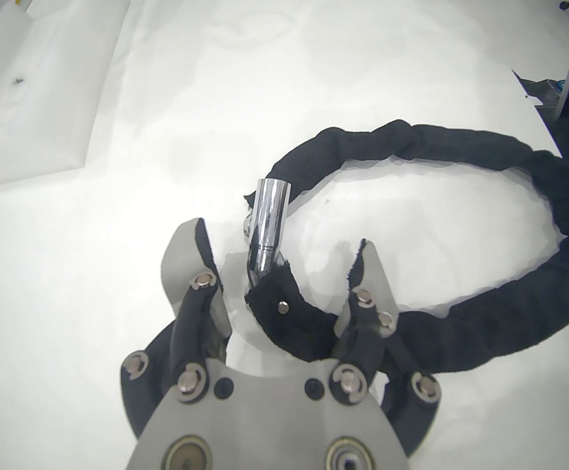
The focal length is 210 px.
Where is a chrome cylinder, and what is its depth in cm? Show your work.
Position in the image: (267, 224)
Edges: (256, 284), (274, 179)
Apparent span = sqrt((274 - 256)^2 + (284 - 179)^2) = 107 px
Real span: about 5.5 cm
Distance from the camera = focal length * real span / apparent span = 210 * 5.5 / 107 = 10.8 cm
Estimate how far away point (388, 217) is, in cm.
14.0
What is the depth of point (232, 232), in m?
0.147
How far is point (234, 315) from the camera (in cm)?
13.2
